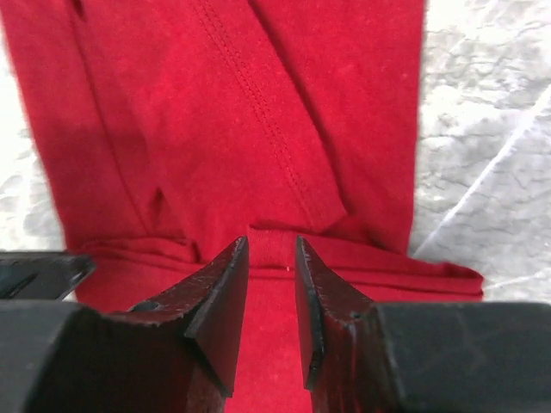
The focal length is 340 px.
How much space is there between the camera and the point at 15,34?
0.710ft

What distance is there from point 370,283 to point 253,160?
0.304ft

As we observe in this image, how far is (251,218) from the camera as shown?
0.187 m

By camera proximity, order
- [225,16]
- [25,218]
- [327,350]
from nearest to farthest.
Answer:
[327,350]
[225,16]
[25,218]

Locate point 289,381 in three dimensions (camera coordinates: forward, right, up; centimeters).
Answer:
(20.2, 0.4, -10.6)

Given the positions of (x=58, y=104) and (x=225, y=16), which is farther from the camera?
(x=58, y=104)

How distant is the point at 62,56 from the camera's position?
21.0 cm

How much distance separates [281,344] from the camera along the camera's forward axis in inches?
7.90

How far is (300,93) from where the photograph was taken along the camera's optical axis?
17.6cm

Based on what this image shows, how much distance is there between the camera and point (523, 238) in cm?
17.5

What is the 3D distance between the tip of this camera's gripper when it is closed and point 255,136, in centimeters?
6.3

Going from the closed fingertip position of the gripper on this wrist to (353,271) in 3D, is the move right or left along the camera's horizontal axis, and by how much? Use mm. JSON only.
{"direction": "right", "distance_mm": 44}

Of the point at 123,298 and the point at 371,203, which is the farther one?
the point at 123,298

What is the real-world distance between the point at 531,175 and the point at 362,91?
0.308 feet

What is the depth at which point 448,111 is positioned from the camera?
0.555 feet

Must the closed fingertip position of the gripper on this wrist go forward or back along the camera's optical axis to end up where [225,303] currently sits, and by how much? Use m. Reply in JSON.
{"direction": "back", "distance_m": 0.050}

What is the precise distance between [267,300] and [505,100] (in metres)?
0.162

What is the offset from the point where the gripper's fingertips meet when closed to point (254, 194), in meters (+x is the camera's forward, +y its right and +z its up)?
(0.035, -0.010, 0.024)

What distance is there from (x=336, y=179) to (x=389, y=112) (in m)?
0.043

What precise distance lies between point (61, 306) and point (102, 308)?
9.35 inches

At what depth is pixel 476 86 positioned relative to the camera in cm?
16.4

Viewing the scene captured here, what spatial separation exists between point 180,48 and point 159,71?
0.064ft

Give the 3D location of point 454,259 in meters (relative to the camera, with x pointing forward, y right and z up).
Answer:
(0.187, 0.096, -0.030)

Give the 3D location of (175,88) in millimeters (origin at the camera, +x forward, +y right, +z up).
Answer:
(185, -59, 64)

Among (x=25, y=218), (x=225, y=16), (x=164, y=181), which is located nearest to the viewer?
(x=225, y=16)

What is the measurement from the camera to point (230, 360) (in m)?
0.108
